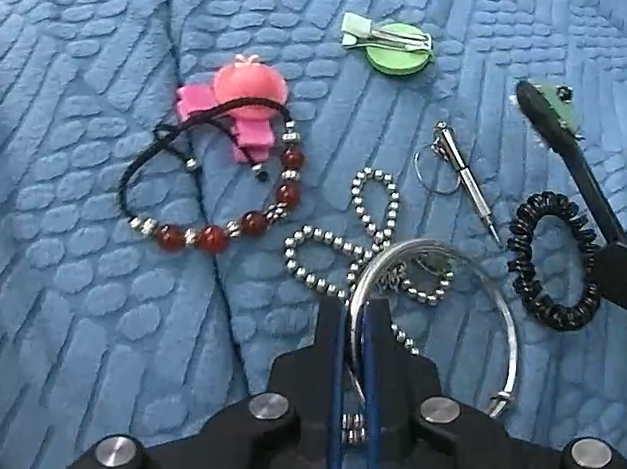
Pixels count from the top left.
Q: If you measured from the camera, would the green hair clip seen at [398, 45] or the pink hair clip seen at [251, 83] be closer?
A: The pink hair clip
Q: Report the point-to-point distance between the pink hair clip seen at [251, 83] and the green hair clip seen at [398, 45].
A: 6.1 cm
